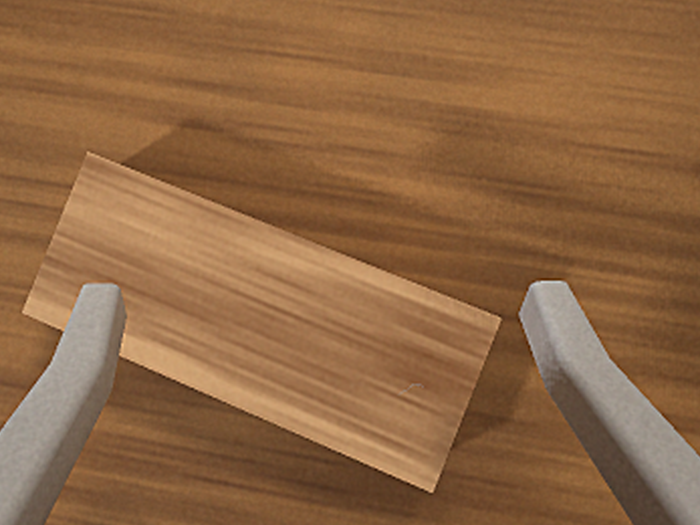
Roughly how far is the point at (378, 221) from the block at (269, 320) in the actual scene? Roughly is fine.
~46 mm
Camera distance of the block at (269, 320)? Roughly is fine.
~171 mm
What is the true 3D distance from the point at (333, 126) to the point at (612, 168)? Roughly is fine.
~80 mm
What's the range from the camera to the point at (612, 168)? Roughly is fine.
~196 mm
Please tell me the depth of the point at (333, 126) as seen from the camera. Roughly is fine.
~196 mm
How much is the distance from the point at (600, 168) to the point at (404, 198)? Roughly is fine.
~55 mm
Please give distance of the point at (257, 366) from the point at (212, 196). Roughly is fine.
~55 mm
